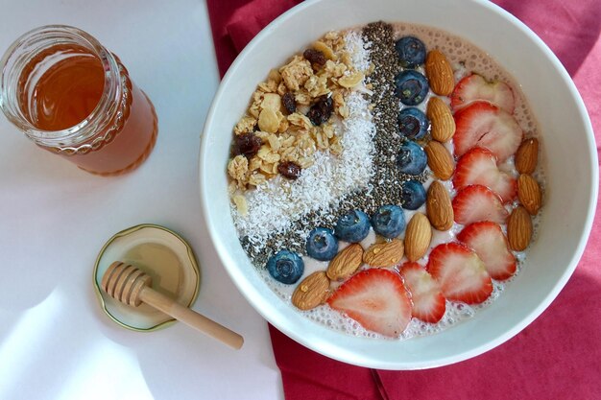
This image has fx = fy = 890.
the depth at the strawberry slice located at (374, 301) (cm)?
It's 41.7 cm away.

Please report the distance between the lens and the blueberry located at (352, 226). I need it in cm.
It's 41.3 cm away.

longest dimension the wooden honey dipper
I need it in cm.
My estimate is 7.3 cm.

